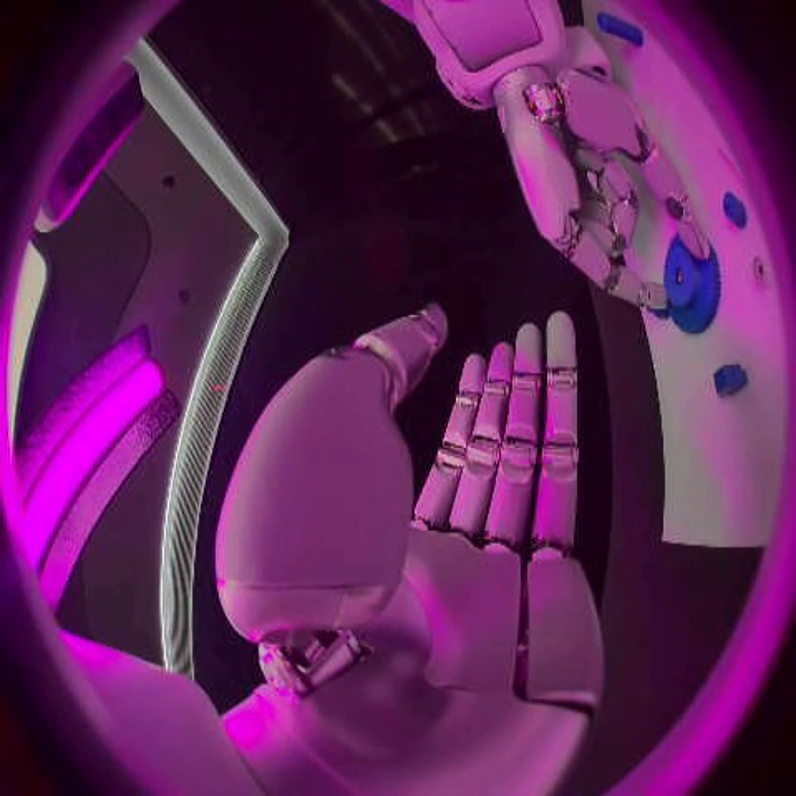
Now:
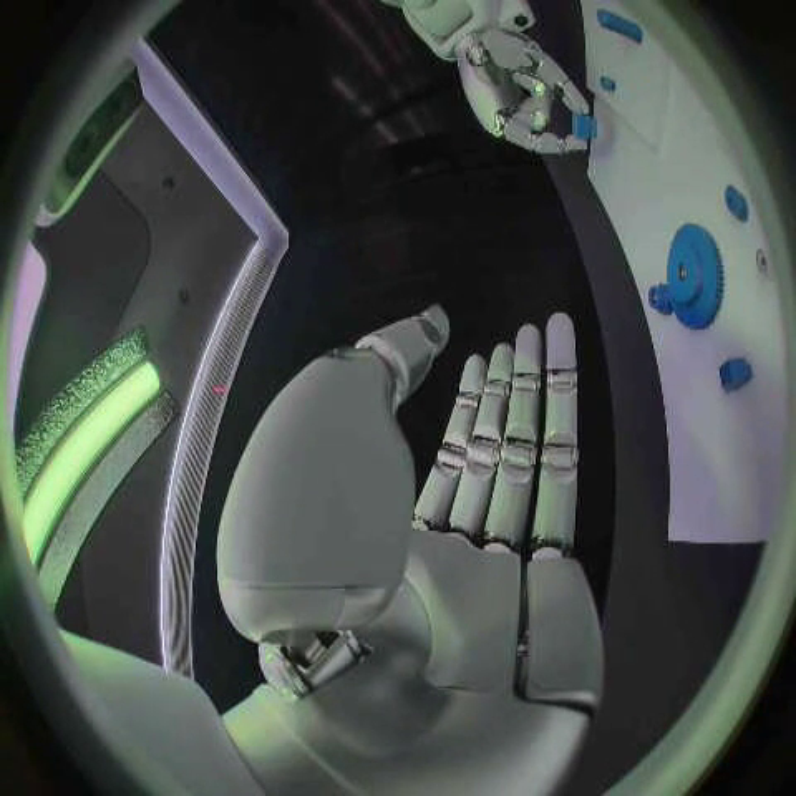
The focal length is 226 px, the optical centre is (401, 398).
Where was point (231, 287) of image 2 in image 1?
[231, 286]
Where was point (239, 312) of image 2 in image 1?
[239, 311]
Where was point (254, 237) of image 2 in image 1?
[255, 236]
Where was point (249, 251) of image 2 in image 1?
[249, 250]
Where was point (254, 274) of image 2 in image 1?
[254, 273]
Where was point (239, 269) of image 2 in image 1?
[239, 268]
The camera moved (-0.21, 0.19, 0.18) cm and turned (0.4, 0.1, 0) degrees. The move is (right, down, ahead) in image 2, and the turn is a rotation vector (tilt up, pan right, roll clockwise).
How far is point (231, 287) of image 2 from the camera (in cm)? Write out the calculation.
In image 1: (231, 286)
Lens distortion: too large to triangulate
Depth by eye ≈ 120.0 cm
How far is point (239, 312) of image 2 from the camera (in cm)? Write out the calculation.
In image 1: (239, 311)
Lens distortion: too large to triangulate
Depth by eye ≈ 122.1 cm
